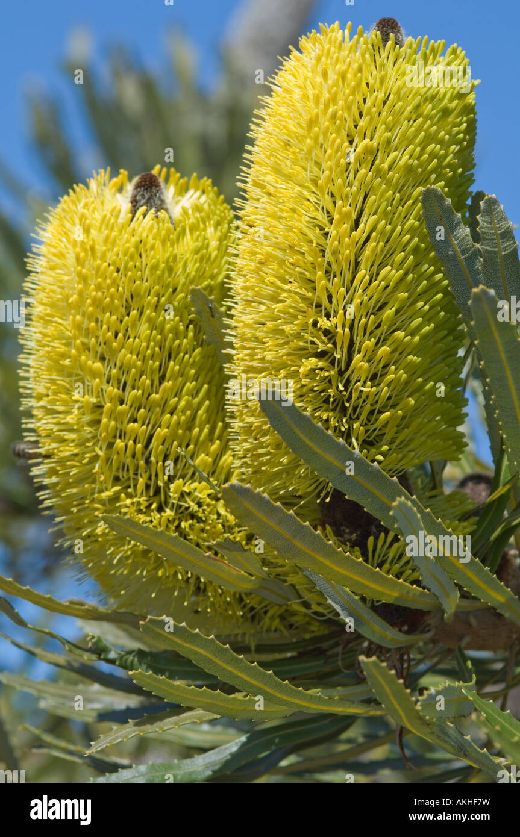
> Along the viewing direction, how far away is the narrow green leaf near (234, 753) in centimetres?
38.4 cm
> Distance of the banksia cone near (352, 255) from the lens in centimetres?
34.2 cm
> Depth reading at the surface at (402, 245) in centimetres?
34.3 cm
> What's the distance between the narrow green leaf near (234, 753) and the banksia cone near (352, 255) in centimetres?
16.0 cm
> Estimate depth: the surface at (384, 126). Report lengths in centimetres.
34.3 cm
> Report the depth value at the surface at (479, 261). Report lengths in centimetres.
33.9 cm
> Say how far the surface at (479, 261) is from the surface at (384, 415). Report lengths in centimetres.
5.0 cm
